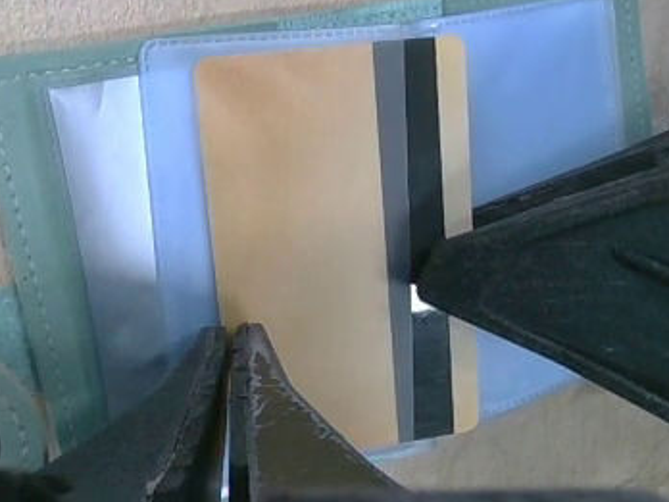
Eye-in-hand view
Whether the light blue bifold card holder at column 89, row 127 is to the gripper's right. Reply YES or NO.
NO

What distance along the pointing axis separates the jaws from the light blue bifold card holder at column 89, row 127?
23 mm

